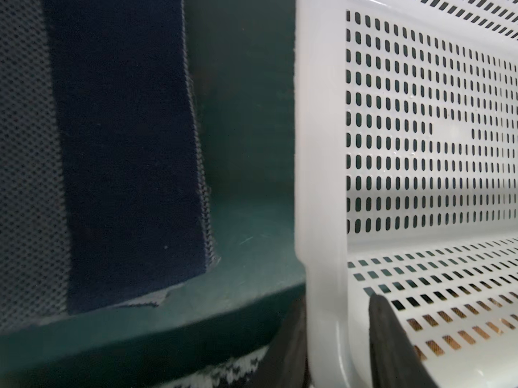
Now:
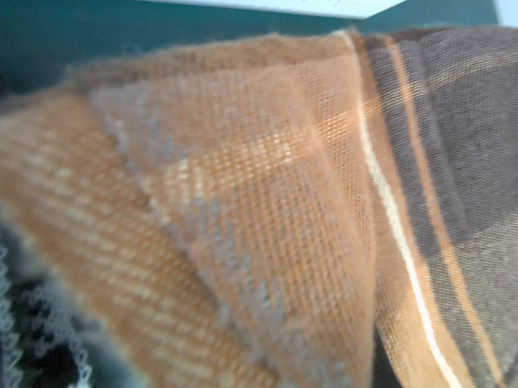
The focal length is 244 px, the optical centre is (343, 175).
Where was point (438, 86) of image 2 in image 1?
out of view
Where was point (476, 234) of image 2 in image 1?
out of view
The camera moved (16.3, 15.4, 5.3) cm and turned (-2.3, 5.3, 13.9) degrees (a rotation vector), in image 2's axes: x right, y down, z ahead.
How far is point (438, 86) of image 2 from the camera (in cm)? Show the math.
Same point in image 1: out of view, so can't triangulate
Depth ≈ 12.6 cm
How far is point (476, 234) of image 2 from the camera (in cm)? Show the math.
Same point in image 1: out of view, so can't triangulate
Depth ≈ 13.5 cm
